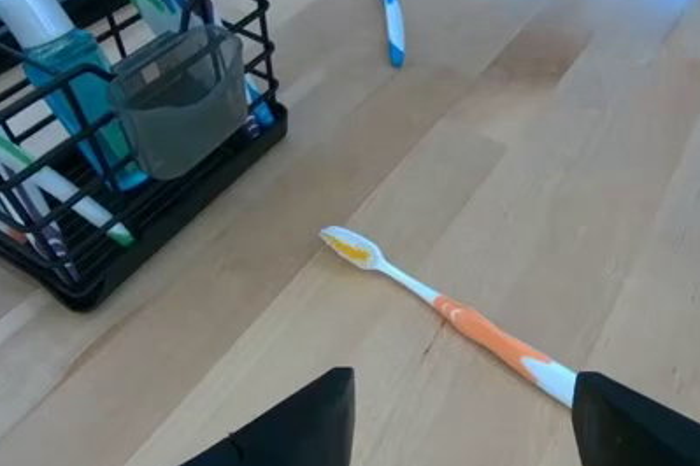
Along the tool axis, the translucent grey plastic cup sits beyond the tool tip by 0.145 metres.
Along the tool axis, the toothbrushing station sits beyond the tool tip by 0.157 metres.
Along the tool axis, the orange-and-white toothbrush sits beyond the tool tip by 0.154 metres.
